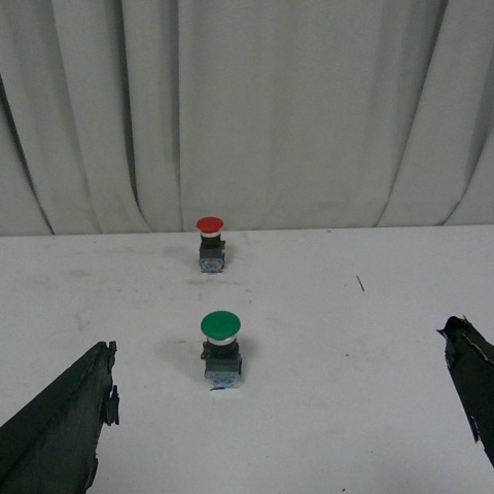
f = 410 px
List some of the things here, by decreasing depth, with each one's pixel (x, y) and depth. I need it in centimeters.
- red push button: [205, 224]; 56.8 cm
- green push button: [218, 325]; 38.6 cm

